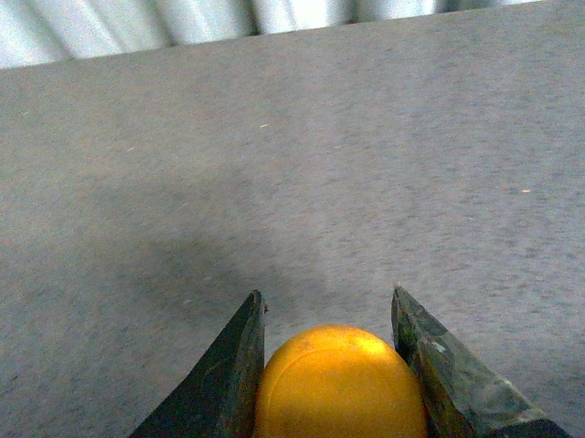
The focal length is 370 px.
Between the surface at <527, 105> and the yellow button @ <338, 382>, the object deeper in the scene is the surface at <527, 105>.
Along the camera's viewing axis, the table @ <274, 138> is 37.9 centimetres out.
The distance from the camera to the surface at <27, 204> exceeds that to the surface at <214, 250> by 7.0 centimetres.
